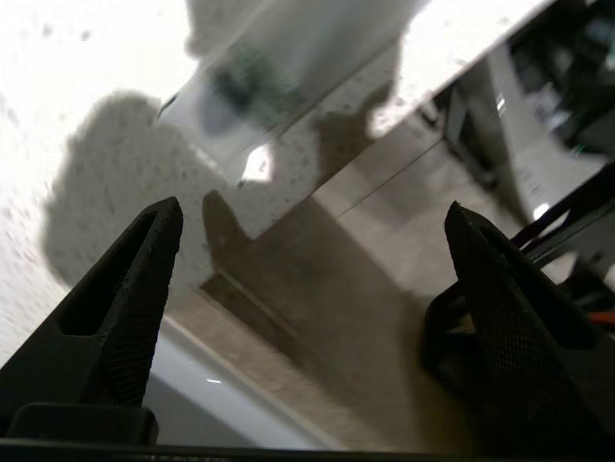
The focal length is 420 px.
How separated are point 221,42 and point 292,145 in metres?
0.039

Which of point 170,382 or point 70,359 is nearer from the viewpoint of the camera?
point 70,359

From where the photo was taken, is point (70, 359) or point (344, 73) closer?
point (70, 359)

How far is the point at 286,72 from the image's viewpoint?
5.05 inches

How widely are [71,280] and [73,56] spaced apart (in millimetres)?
92

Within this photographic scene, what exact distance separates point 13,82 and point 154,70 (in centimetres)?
5.2

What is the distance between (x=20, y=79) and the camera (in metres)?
0.136

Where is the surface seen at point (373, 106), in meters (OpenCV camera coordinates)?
(0.020, -0.039, 0.133)

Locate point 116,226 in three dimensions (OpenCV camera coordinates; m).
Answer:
(-0.076, -0.002, 0.162)

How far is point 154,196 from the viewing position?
6.08 inches

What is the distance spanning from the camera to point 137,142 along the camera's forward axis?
14.5cm

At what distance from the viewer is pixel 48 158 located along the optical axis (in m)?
0.149

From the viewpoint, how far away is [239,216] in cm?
15.4

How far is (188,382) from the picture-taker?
528 millimetres

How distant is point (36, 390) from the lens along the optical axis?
62 millimetres

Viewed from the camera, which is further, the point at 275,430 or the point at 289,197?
the point at 275,430
